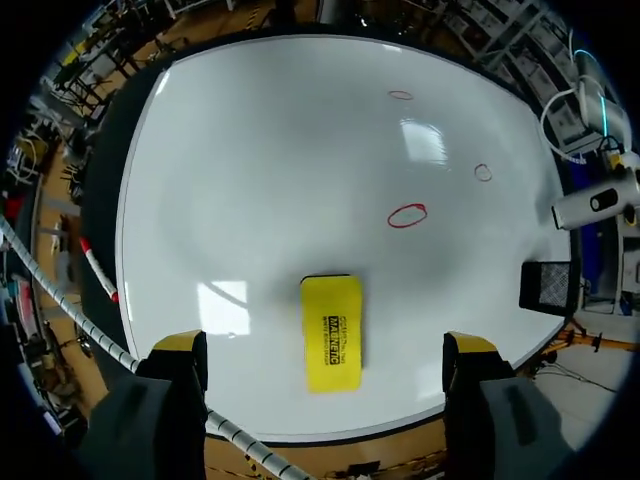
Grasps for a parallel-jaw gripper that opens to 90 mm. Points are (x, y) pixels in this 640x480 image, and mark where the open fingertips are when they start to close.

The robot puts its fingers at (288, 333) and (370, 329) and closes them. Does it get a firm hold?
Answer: Yes

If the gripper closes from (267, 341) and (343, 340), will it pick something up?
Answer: No

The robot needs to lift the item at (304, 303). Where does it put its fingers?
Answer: [[291, 334], [367, 330]]

